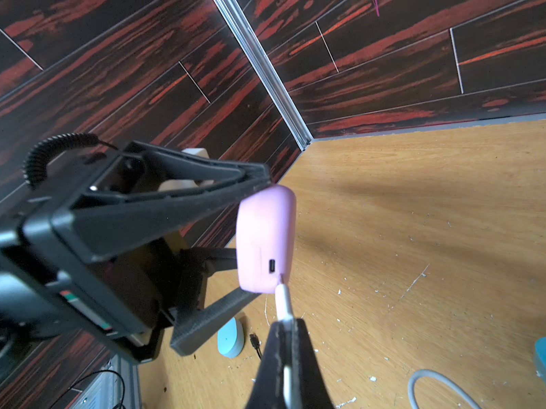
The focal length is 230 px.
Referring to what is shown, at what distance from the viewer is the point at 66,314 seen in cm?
10.3

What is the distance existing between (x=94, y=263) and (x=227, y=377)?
1.146ft

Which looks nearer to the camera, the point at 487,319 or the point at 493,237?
the point at 487,319

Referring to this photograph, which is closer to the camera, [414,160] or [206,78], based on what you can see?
[414,160]

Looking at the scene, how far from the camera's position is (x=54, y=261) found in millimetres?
87

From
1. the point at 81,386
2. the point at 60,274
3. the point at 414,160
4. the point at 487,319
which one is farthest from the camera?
the point at 81,386

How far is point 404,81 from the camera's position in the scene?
0.44m

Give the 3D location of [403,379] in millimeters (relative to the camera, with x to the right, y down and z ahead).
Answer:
(135, 169, 233)

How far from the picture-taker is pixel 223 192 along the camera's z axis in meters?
0.10

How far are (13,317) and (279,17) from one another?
0.63 meters

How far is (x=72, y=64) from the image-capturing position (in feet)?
1.51

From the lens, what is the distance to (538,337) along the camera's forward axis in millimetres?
196

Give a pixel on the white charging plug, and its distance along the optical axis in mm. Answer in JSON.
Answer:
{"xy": [283, 297], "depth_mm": 105}

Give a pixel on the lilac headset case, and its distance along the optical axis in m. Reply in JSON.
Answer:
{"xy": [264, 229], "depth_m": 0.103}

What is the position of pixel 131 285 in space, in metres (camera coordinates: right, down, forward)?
(-0.067, 0.036, 0.112)

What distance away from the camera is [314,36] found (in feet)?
1.65

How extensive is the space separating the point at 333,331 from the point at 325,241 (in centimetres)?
15.0

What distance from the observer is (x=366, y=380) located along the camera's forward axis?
251mm

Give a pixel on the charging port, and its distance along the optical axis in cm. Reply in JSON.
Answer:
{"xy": [271, 265], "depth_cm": 10.8}

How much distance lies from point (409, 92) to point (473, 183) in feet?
0.72
